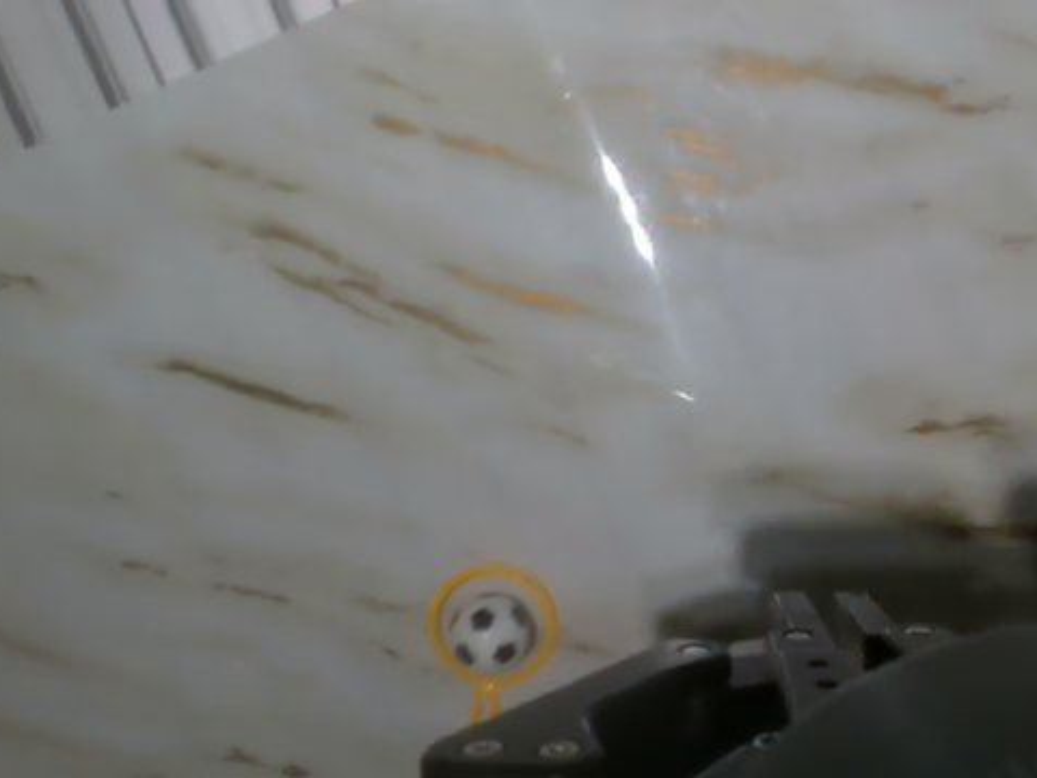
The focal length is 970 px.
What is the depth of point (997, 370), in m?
0.45
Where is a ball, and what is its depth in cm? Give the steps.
Pixel: (491, 623)
Endpoints: (448, 633), (534, 633)
Size in the image = 534 − 448 = 86 px
True size ≈ 3.8 cm
Depth = focal length × true size ÷ size in the image = 970 × 3.8 ÷ 86 = 42.9 cm
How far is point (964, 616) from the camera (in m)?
0.45
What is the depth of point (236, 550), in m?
0.46
